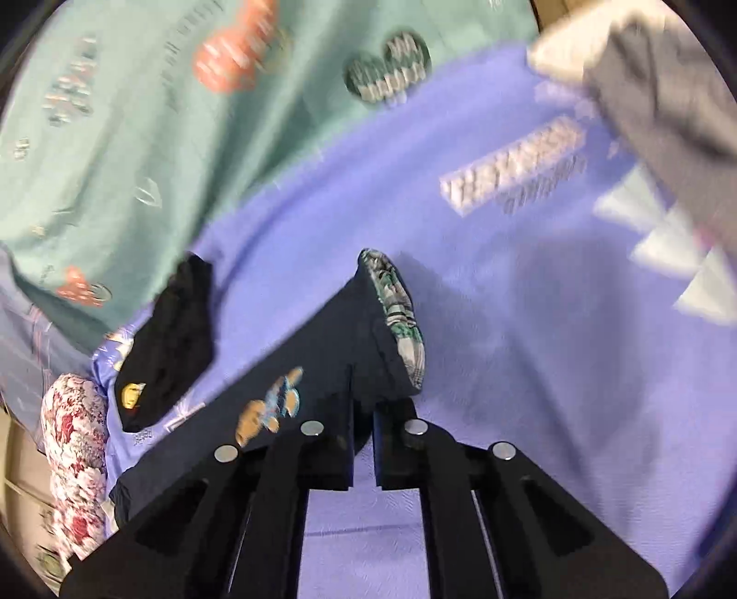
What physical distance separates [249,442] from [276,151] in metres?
0.374

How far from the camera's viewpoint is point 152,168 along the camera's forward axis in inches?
12.24

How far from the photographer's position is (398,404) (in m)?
0.093

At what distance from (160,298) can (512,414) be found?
0.449 m

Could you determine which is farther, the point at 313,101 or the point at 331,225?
the point at 313,101

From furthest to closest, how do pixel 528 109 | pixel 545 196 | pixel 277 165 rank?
pixel 277 165, pixel 528 109, pixel 545 196

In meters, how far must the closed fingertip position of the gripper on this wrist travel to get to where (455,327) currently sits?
0.075

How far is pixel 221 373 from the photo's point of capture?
0.265m

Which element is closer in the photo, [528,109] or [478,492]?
[478,492]

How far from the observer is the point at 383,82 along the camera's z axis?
1.122 ft

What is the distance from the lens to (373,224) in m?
0.247

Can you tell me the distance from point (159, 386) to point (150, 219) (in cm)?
28.1

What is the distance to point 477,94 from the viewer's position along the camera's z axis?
255mm

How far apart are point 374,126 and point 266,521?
13.91 inches

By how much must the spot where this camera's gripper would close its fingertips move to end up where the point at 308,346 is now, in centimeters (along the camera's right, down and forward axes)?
(-4.4, -0.2, 8.2)

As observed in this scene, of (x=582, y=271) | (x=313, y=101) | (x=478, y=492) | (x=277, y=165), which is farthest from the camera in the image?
(x=277, y=165)

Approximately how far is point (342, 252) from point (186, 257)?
0.240 meters

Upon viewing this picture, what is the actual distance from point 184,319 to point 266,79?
336mm

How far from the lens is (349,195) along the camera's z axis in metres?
0.275

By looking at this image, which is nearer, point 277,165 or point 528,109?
point 528,109

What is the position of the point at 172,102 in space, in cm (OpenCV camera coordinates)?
(-27.4, -28.3, 25.6)

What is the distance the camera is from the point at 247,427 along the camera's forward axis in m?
0.198

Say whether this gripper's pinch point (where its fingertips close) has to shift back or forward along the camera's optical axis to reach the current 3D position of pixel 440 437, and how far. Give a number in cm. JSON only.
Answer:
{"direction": "back", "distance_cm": 5.6}

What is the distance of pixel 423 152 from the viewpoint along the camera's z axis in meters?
0.256

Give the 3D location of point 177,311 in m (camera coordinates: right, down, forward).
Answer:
(-0.221, 0.012, 0.283)

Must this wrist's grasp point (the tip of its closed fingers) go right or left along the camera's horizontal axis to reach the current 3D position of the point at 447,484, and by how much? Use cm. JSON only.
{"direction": "right", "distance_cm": 1.9}

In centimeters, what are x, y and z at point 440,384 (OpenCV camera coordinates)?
(4.5, 4.9, 16.1)
